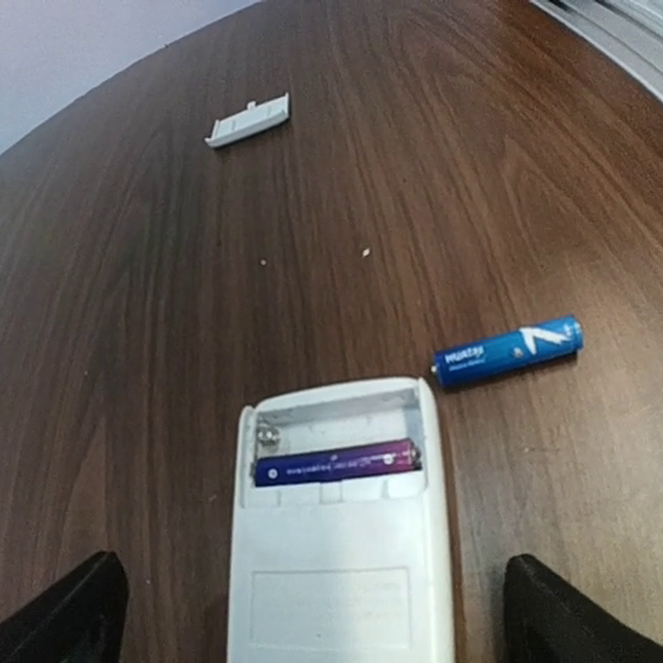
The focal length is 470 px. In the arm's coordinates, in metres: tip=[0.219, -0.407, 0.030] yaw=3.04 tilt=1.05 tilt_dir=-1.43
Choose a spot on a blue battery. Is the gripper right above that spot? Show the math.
Blue battery: pixel (543, 341)
Where the gripper would land: (320, 587)
Error right in the image ~ 0.061 m
Error up in the image ~ 0.058 m
Image right, in the arm's axes = (cos(yaw), sin(yaw)) = (cos(3.04), sin(3.04)) = (-0.995, 0.101)
Image up, in the arm's axes = (-sin(yaw), cos(yaw)) = (-0.101, -0.995)
Move = error right * image right + error up * image up = 0.061 * (-0.995, 0.101) + 0.058 * (-0.101, -0.995) = (-0.067, -0.052) m
Target = tip + move = (0.219, -0.407) + (-0.067, -0.052) = (0.152, -0.459) m
Length of the move = sqrt((-0.067)**2 + (-0.052)**2) = 0.085 m
Lined up (within 0.02 m)? 0.085 >= 0.02, so no
